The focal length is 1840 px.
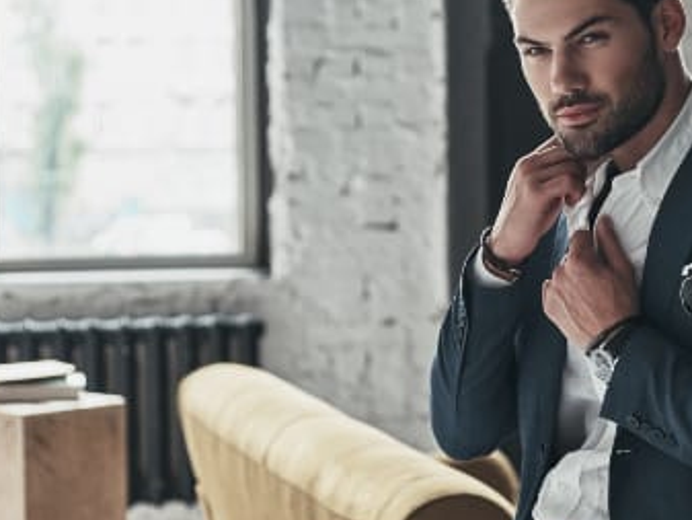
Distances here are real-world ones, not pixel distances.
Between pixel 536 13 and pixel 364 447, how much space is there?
1.56 m

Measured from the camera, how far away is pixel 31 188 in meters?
6.16

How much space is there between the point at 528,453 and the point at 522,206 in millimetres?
252

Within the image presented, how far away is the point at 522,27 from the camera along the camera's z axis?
1800 millimetres

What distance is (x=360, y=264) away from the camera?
6.07 m

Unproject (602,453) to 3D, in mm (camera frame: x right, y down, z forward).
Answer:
(251, 189, 1783)

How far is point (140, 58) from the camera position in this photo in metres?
6.23

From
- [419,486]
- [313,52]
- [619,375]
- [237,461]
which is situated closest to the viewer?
[619,375]

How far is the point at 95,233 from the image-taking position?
20.4ft

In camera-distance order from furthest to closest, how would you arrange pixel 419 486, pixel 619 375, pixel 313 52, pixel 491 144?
pixel 313 52
pixel 491 144
pixel 419 486
pixel 619 375

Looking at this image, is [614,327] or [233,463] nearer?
[614,327]

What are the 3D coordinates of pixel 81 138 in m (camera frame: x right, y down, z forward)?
(-0.87, -0.40, 6.20)

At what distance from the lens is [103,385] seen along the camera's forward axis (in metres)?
5.84

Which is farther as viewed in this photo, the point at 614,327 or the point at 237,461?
the point at 237,461

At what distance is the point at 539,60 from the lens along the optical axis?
1806mm

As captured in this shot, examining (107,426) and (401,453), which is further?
(107,426)

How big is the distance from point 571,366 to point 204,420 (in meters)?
2.36

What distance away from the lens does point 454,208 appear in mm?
5680

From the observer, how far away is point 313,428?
11.5 ft

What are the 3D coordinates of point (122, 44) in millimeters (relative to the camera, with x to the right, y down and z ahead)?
(-742, -717, 6222)

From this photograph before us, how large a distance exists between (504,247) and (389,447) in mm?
1340

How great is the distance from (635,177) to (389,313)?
4273mm

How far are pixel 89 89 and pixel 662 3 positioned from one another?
4.57 metres
